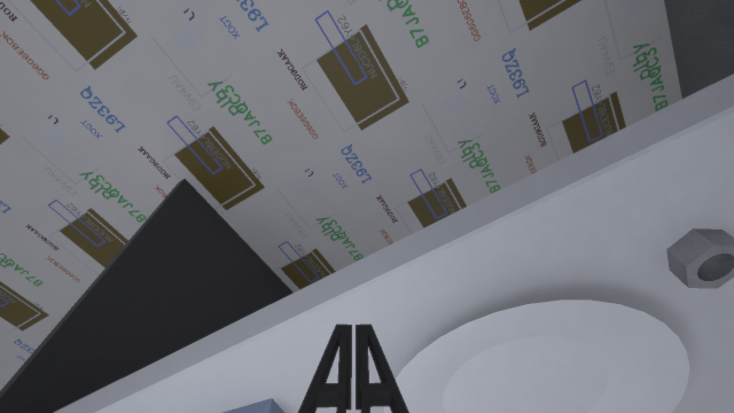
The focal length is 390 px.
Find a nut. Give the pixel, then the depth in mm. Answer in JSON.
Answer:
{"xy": [696, 252], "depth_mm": 227}

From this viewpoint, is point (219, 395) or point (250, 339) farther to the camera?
point (219, 395)

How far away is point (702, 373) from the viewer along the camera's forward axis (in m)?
0.31

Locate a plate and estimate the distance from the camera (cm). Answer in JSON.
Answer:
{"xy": [551, 363], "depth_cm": 28.9}

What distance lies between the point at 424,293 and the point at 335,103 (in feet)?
2.10

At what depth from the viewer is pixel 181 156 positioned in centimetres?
87.5

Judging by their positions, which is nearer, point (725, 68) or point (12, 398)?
point (12, 398)

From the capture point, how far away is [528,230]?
23.3 centimetres

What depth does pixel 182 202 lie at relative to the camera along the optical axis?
856mm

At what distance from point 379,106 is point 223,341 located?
63.6 cm

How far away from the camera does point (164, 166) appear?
887mm

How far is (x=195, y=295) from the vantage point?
2.493 ft

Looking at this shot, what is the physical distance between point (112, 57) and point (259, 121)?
298 millimetres

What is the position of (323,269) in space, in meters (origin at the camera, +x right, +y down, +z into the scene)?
(-0.115, 0.167, 1.049)

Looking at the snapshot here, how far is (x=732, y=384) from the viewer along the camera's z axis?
315 millimetres

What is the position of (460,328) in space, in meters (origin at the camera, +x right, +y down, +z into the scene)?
(0.059, 0.077, 0.248)

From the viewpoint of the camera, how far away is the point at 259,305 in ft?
3.03

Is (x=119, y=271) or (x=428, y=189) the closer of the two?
(x=119, y=271)

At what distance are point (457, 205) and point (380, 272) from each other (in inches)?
29.12
